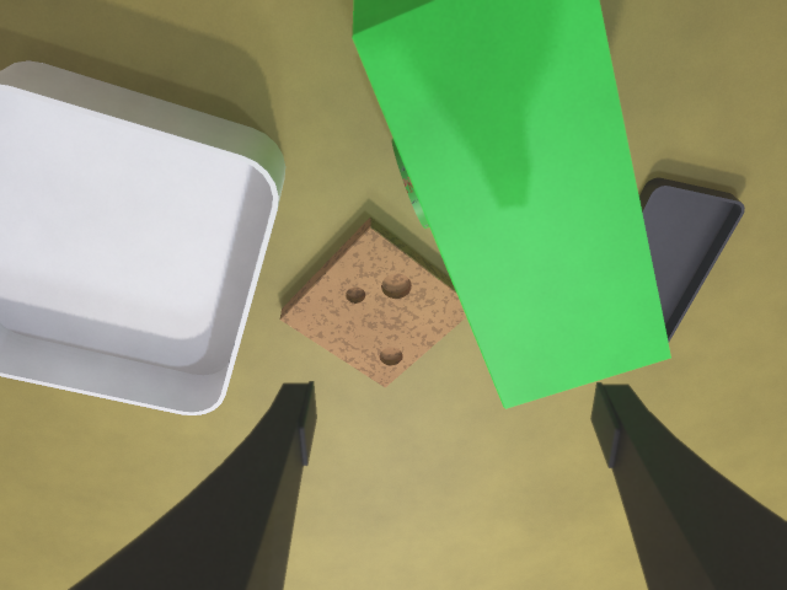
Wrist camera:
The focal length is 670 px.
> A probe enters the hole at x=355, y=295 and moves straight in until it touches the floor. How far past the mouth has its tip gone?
approximately 0.5 centimetres
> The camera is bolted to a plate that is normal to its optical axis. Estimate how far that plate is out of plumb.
approximately 56 degrees
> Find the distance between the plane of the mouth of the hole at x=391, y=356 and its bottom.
approximately 0.5 centimetres
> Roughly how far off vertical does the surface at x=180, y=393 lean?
approximately 0 degrees
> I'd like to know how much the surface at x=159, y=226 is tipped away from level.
approximately 0 degrees
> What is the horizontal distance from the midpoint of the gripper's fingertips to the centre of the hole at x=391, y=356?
approximately 12.6 centimetres
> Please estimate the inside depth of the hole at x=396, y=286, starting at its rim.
approximately 0.5 centimetres
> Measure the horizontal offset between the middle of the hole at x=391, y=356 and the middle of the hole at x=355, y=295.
approximately 4.6 centimetres
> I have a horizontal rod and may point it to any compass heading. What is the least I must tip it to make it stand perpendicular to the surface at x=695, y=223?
approximately 90 degrees
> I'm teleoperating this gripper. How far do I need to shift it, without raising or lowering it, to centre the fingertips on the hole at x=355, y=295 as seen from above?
approximately 8.9 centimetres
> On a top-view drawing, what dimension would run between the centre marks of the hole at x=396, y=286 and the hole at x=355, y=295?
approximately 2.2 centimetres
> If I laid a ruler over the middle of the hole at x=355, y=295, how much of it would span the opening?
approximately 1.0 centimetres
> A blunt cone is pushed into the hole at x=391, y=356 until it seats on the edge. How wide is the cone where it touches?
approximately 1.3 centimetres
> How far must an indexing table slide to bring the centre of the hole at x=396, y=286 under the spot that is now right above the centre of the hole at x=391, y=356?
approximately 4.7 centimetres
